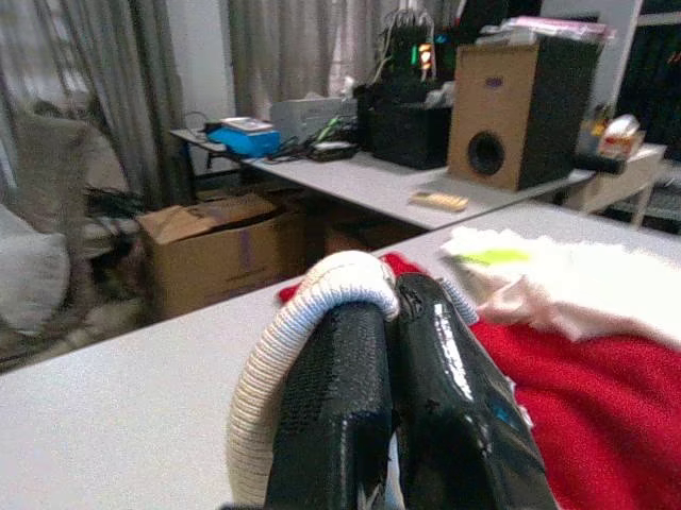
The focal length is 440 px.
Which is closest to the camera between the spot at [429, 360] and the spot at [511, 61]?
the spot at [429, 360]

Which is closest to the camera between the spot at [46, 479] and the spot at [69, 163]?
the spot at [46, 479]

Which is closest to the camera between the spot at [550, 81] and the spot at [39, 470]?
the spot at [39, 470]

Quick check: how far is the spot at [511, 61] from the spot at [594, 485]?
927 mm

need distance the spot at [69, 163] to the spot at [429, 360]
1173 mm

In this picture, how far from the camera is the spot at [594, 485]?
263 mm

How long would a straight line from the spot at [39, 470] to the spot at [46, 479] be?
13 mm

